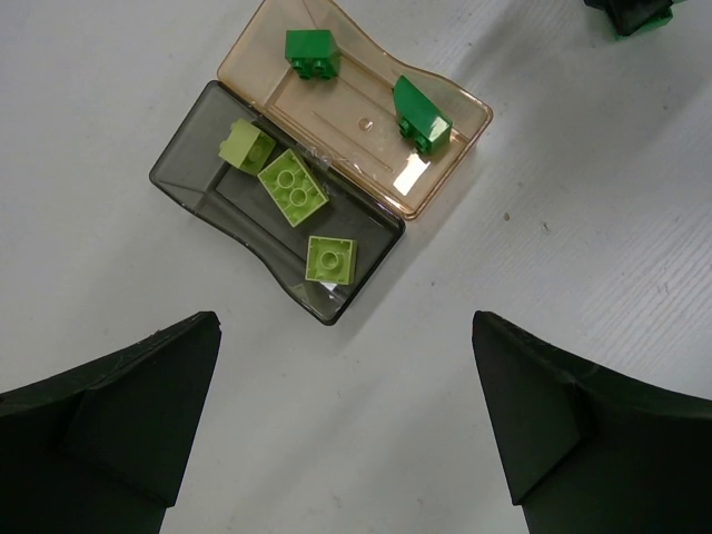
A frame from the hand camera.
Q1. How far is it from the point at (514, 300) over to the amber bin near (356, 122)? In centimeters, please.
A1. Approximately 17.4 centimeters.

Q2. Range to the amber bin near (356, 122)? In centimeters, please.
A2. Approximately 32.5 centimeters.

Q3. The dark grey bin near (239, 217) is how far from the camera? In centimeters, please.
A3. Approximately 34.2 centimeters.

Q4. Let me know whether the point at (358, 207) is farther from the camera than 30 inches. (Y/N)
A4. N.

